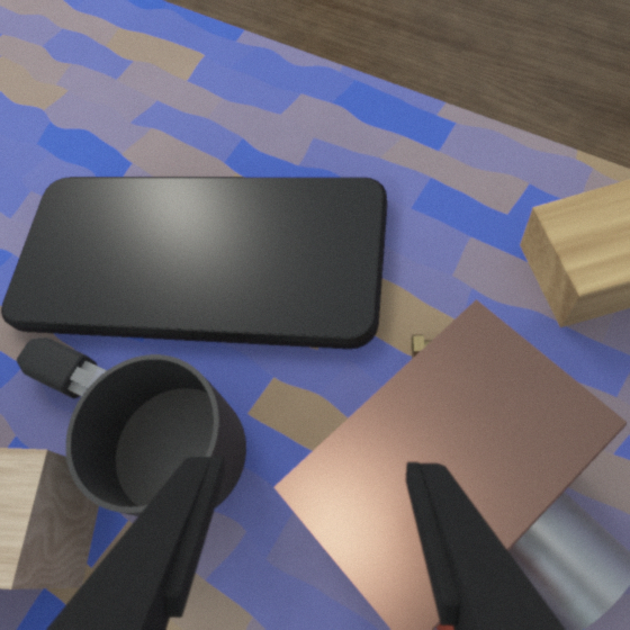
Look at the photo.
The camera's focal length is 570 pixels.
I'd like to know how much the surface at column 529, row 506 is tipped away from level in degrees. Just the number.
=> 0
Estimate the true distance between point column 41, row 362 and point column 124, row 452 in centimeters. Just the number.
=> 4.7
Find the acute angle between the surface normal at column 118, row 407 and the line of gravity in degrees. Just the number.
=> 89
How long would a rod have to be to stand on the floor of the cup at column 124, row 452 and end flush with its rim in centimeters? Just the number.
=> 2.8
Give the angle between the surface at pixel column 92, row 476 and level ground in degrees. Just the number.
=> 90
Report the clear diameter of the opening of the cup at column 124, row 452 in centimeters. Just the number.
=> 4.4
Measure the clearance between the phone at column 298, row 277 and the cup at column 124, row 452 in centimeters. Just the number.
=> 1.8
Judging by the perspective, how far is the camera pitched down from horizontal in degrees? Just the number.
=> 64
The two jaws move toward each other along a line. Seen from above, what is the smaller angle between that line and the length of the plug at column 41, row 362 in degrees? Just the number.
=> 24
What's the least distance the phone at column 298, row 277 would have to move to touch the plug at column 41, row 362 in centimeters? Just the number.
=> 0.5
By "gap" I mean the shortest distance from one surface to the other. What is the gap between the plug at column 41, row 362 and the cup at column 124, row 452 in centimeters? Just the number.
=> 0.9
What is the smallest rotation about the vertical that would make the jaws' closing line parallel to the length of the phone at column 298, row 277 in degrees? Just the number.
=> 5
